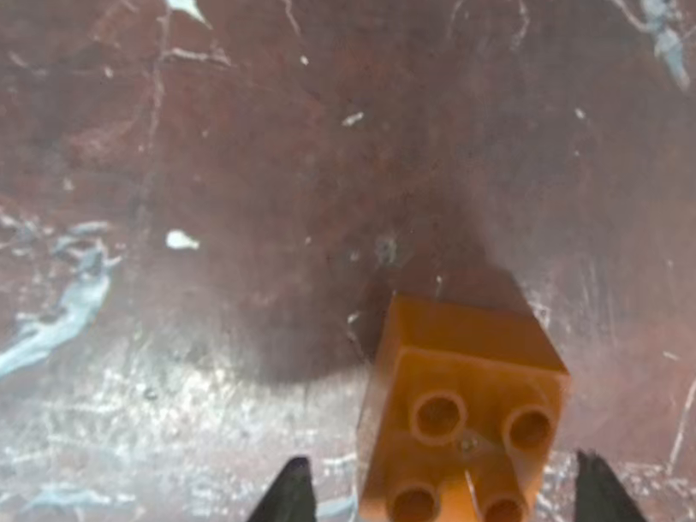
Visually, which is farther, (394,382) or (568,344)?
(568,344)

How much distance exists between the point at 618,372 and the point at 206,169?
0.309ft

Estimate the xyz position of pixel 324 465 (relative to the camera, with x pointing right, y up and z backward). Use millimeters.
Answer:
(-4, -38, -131)

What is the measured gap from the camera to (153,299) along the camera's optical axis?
0.117 meters

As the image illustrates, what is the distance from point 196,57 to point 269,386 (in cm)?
6.1

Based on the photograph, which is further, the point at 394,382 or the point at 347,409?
the point at 347,409

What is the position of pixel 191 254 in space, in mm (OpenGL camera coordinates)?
(-28, 2, -114)

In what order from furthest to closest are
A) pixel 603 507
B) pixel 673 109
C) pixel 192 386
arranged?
pixel 192 386 → pixel 673 109 → pixel 603 507

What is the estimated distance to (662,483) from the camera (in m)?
0.135

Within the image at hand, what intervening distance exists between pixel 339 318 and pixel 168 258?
0.110 feet

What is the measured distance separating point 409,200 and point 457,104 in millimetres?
19

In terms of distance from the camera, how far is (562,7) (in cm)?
9.7

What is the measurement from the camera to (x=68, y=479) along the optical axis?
131mm

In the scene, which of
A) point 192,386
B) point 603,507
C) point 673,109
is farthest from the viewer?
point 192,386

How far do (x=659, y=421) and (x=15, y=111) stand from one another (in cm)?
14.1

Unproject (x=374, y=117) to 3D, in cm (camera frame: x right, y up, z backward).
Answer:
(0.5, 2.5, -10.4)

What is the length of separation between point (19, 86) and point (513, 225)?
90 millimetres

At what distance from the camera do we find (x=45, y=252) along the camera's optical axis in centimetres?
11.4

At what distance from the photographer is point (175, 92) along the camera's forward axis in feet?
0.339

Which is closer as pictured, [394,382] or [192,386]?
[394,382]

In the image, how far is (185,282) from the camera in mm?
116

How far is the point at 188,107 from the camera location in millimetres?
104

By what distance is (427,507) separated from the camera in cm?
10.6
